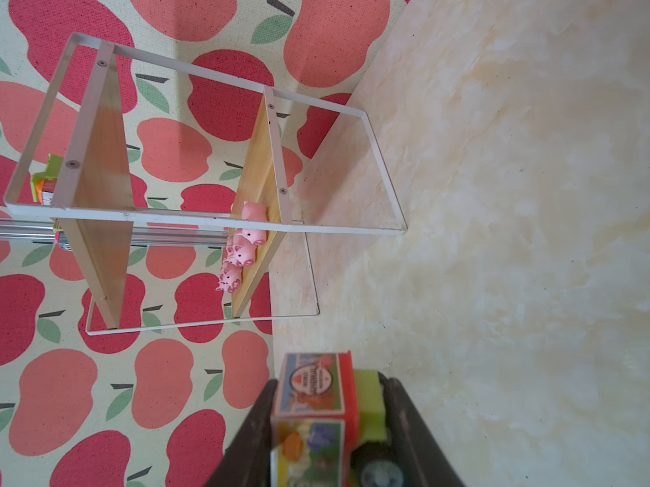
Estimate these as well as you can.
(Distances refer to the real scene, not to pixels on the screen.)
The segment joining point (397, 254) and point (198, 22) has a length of 15.8 in.
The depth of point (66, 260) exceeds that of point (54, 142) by 8.3 in.
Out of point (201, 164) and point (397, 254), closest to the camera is point (397, 254).
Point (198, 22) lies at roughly 15.3 in from the camera.
